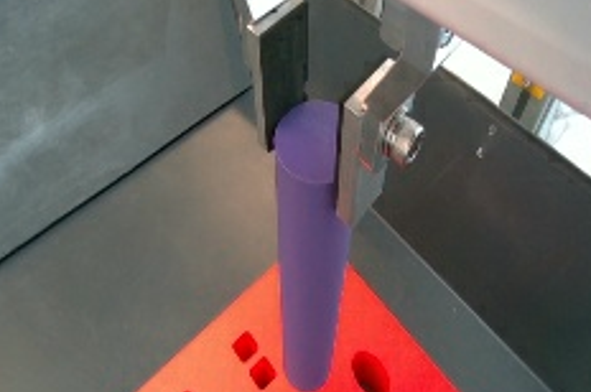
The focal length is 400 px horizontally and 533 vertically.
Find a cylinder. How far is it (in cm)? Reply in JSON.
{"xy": [306, 250], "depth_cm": 16.5}
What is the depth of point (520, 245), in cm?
37.0
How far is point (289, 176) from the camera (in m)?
0.14
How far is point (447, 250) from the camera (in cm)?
43.3
